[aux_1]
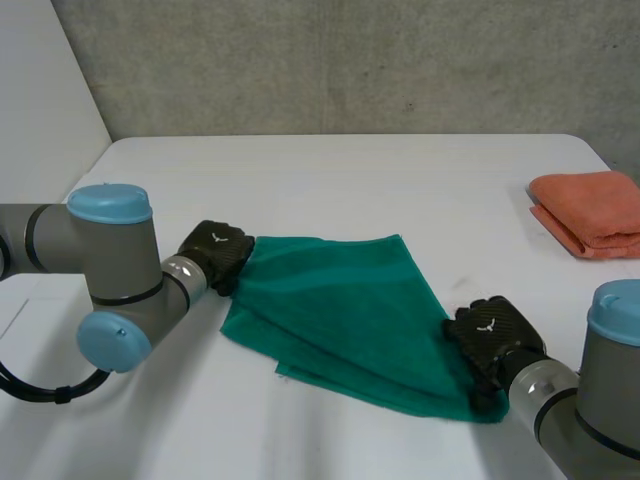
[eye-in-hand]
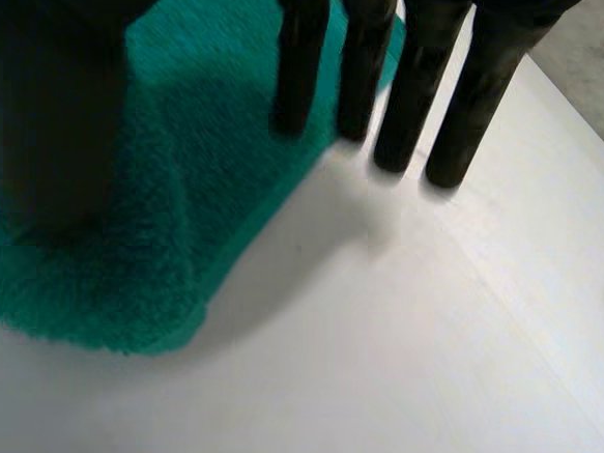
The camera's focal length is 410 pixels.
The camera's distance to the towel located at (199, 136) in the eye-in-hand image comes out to 6.4 in.
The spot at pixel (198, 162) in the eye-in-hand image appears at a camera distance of 6.2 in.
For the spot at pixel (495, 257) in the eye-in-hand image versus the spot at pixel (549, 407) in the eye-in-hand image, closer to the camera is the spot at pixel (549, 407) in the eye-in-hand image.
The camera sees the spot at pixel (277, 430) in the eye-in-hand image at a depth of 5.1 in.
